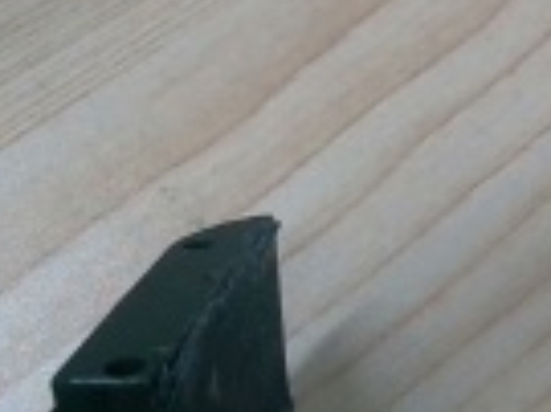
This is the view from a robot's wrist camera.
Question: Is the spot at pixel (136, 2) more distant from the camera than 0.2 meters?
Answer: No.

Question: Is the spot at pixel (202, 271) more distant from the camera than 0.04 meters?
Answer: Yes.

Question: Is the spot at pixel (71, 128) more distant from the camera than 0.1 meters?
Answer: Yes.

Question: Is the spot at pixel (320, 67) more distant from the camera than 0.3 meters?
Answer: No.

